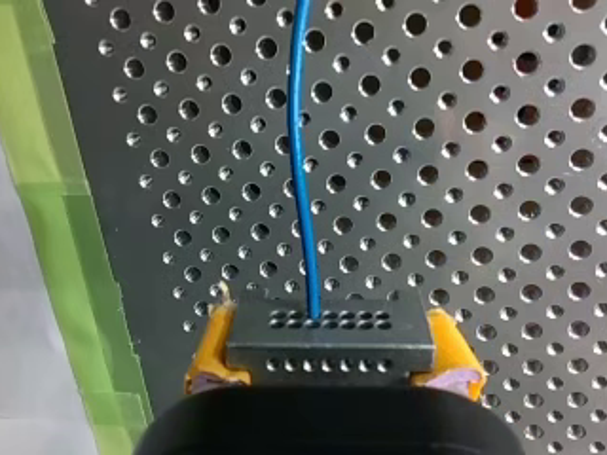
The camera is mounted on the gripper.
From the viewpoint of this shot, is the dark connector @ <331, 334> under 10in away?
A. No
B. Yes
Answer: B.
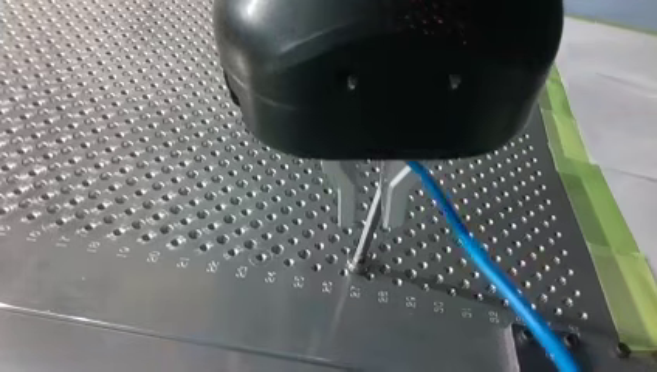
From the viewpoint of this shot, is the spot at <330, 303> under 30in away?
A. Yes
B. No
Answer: A.
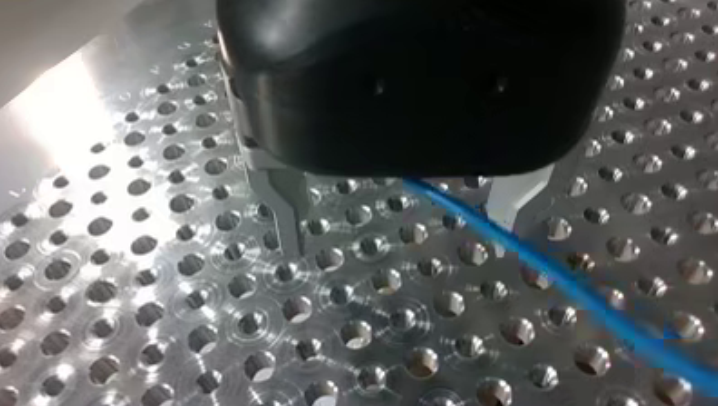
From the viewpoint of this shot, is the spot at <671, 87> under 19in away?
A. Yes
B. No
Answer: A.
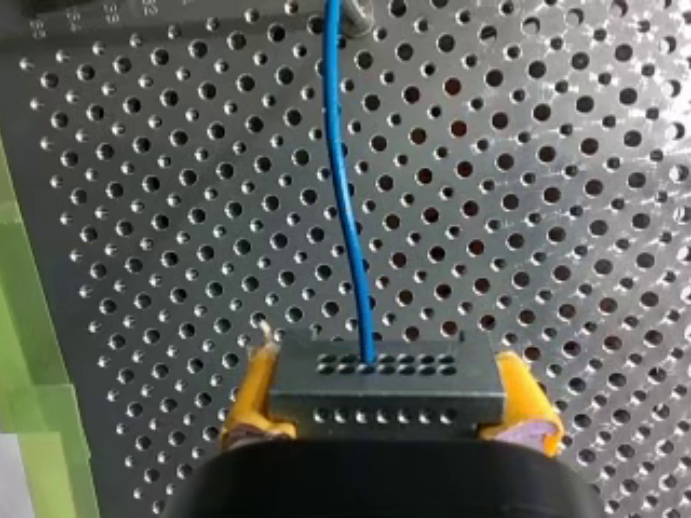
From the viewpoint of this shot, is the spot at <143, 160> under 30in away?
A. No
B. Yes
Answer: B.
